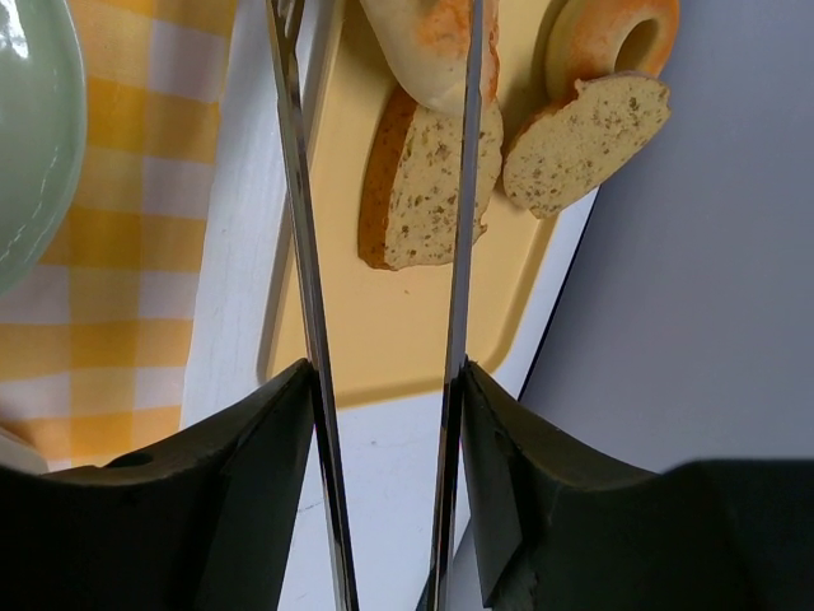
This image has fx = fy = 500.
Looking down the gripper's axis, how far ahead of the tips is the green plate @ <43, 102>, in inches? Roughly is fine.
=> 3in
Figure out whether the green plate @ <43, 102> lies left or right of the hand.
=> left
